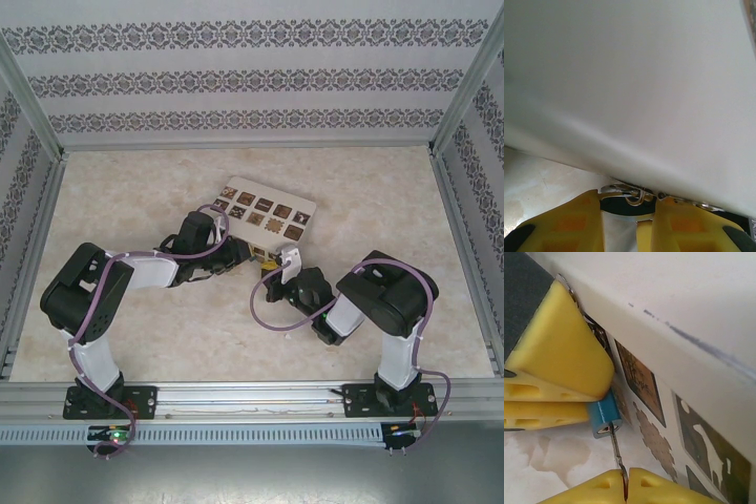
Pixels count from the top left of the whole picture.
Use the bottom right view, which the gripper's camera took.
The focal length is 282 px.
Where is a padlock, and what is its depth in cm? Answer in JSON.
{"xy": [605, 417], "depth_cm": 10.7}
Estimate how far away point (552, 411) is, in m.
0.12
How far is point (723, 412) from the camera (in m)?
0.05
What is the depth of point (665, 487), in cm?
7.6
